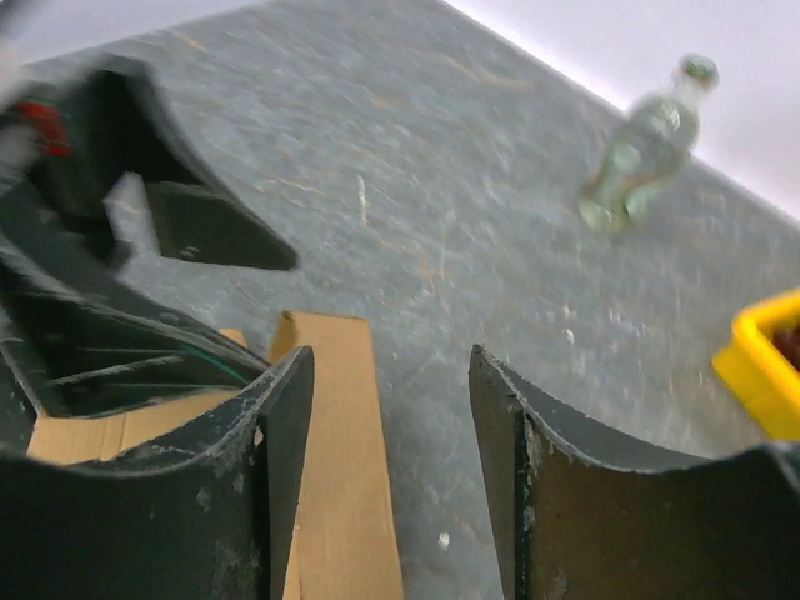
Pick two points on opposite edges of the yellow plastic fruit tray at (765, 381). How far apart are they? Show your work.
Physical span ≈ 6.3 cm
Opposite edges: (713, 364), (790, 364)
Span in the image = 790 − 713 = 77 px
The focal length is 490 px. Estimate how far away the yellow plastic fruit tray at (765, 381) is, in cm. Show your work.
Depth = focal length × physical span / span in the image = 490 × 6.3 / 77 = 40.1 cm
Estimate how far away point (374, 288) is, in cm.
42.1
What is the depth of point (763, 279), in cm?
49.7
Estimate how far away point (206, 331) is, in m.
0.188
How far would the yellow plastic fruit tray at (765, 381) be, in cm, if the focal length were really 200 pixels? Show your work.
Depth = focal length × physical span / span in the image = 200 × 6.3 / 77 = 16.4 cm
